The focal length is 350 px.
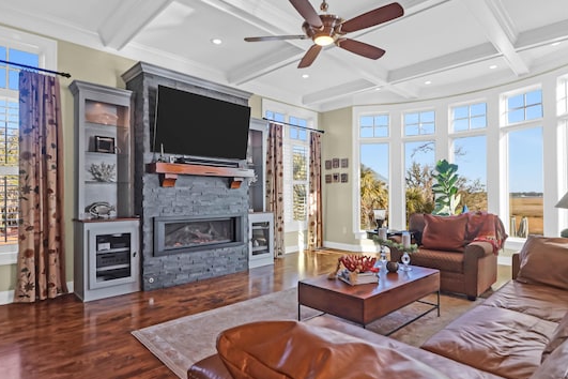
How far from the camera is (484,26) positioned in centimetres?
373

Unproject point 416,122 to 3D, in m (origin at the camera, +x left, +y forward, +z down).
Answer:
(-2.60, 6.78, -1.30)

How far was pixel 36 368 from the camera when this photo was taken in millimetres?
2458

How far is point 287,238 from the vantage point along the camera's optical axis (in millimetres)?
6922

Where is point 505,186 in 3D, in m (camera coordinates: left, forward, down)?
(-3.69, 5.73, -0.04)

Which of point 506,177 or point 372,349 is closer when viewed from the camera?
point 372,349

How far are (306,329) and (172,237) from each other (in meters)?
4.26

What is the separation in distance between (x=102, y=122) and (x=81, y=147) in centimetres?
48

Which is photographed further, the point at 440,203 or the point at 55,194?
the point at 440,203

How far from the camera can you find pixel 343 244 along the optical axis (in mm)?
7287

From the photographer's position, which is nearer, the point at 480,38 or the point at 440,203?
the point at 480,38

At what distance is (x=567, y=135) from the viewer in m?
4.97

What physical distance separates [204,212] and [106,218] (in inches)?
48.4

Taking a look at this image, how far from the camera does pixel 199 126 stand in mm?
4894

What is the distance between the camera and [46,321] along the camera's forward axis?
10.9 feet

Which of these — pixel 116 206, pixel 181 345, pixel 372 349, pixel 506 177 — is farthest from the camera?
pixel 506 177

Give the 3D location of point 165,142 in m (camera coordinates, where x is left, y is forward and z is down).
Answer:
(1.54, 4.62, -0.60)

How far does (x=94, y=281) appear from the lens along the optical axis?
3.99 meters

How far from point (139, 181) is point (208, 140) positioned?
3.55ft

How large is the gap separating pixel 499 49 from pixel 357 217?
3836 mm

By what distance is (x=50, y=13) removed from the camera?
13.1 feet

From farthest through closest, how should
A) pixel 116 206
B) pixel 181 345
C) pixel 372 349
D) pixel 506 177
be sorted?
pixel 506 177 → pixel 116 206 → pixel 181 345 → pixel 372 349

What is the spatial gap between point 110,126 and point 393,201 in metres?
5.08
